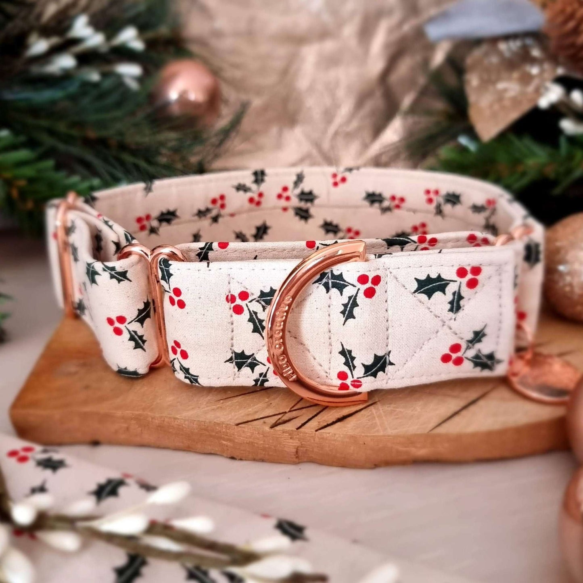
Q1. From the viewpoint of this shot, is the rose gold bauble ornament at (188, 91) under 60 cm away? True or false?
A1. true

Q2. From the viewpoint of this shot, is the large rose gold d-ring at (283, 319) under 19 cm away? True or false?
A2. false

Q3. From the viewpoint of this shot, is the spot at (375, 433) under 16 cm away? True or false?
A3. false

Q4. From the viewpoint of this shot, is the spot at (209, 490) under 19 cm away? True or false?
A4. false

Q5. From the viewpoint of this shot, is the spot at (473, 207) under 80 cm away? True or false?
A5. true

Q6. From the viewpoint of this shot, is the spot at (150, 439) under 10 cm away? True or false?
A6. false

